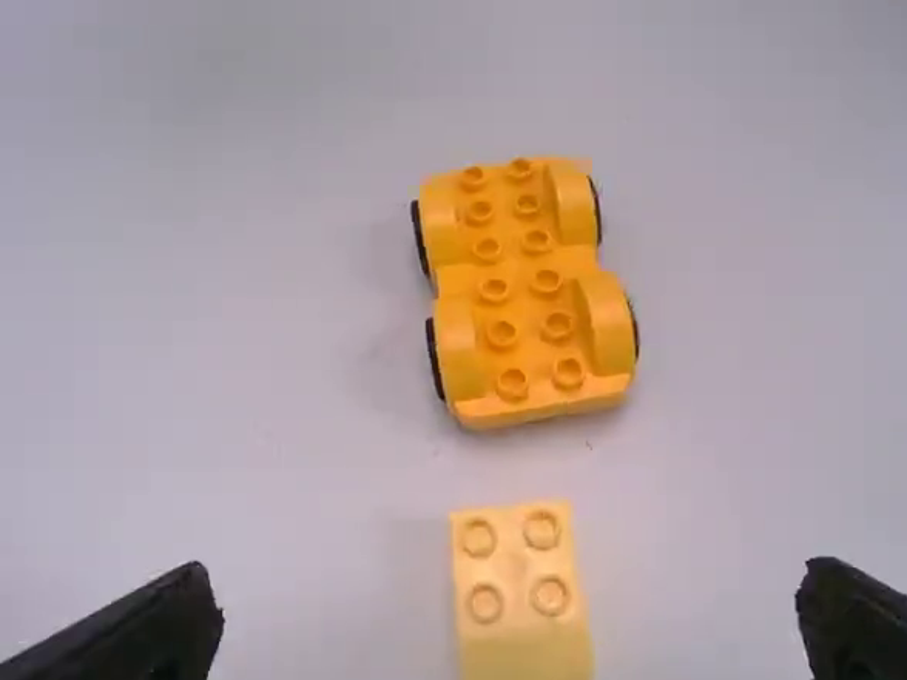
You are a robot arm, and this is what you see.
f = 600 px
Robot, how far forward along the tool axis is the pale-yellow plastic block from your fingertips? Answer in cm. 3.5
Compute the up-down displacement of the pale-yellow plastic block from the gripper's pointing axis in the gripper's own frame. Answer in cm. down by 4.4
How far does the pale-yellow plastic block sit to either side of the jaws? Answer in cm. right by 0.4
